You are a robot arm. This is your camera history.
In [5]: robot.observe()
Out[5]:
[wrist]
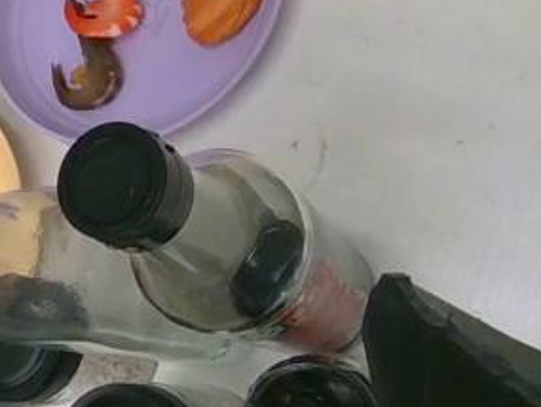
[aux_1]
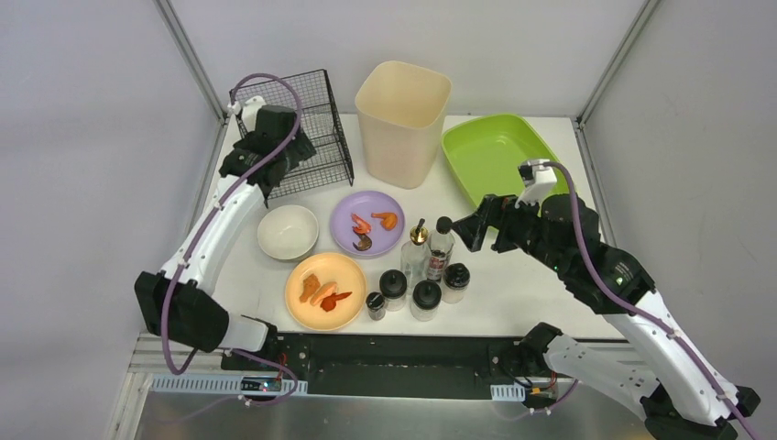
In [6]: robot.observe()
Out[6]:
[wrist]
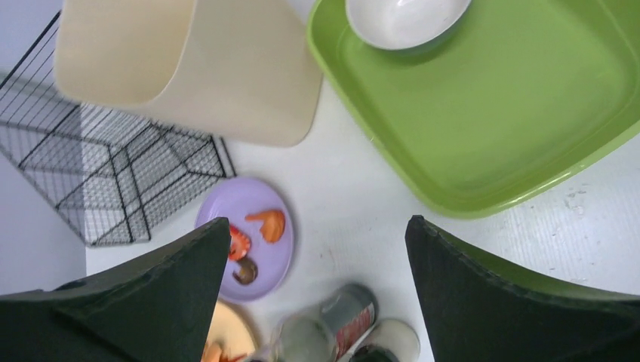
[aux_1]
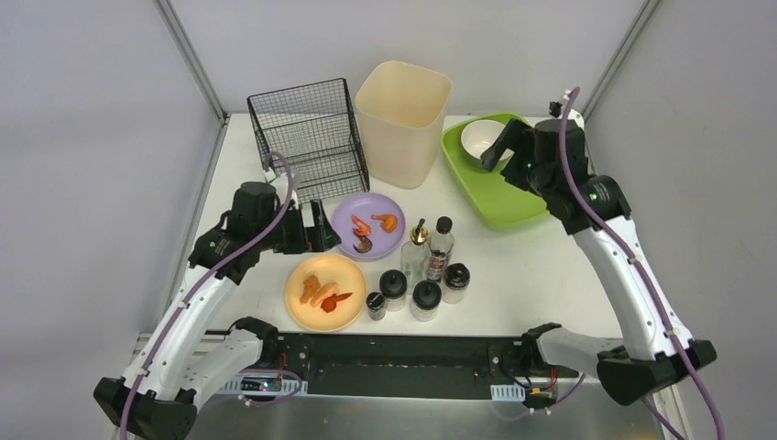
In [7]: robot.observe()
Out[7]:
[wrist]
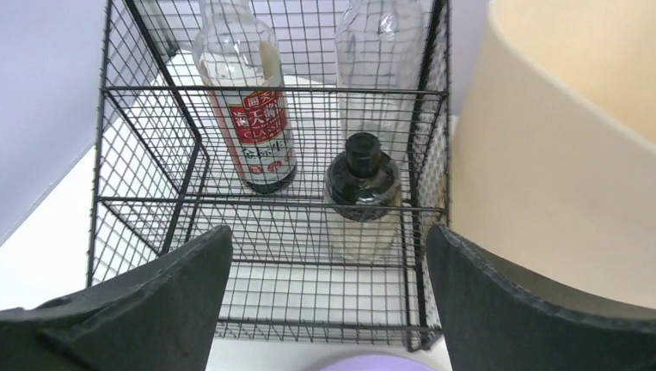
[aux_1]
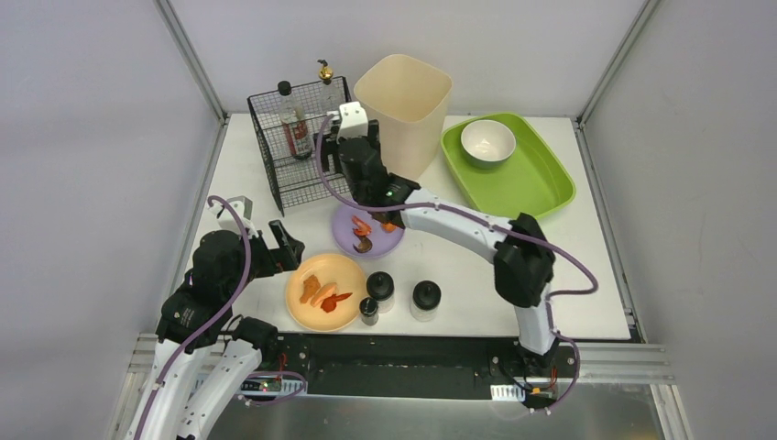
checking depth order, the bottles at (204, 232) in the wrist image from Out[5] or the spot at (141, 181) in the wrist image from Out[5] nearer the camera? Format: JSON {"value": "spot at (141, 181) in the wrist image from Out[5]"}
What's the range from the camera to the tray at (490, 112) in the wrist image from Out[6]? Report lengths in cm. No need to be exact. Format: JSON {"value_cm": 40}
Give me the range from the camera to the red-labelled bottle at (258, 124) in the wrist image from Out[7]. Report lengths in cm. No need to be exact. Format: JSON {"value_cm": 31}
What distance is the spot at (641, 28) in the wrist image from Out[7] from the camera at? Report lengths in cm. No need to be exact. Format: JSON {"value_cm": 26}
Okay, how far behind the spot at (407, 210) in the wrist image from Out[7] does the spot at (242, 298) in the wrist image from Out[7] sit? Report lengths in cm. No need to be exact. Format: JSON {"value_cm": 12}
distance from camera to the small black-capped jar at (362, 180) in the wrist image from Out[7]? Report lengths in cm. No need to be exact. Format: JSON {"value_cm": 27}
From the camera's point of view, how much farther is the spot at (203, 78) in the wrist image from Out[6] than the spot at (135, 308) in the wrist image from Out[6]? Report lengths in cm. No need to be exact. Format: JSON {"value_cm": 22}
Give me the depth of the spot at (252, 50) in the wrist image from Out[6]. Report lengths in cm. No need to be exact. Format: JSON {"value_cm": 34}
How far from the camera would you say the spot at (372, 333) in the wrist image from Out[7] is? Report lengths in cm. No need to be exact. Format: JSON {"value_cm": 35}
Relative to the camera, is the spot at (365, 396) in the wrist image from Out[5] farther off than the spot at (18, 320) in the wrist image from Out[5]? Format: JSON {"value": true}
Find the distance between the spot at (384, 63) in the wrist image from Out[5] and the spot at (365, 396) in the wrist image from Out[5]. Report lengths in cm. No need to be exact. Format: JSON {"value_cm": 21}
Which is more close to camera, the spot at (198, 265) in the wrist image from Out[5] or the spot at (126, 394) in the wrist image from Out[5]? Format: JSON {"value": "spot at (198, 265) in the wrist image from Out[5]"}
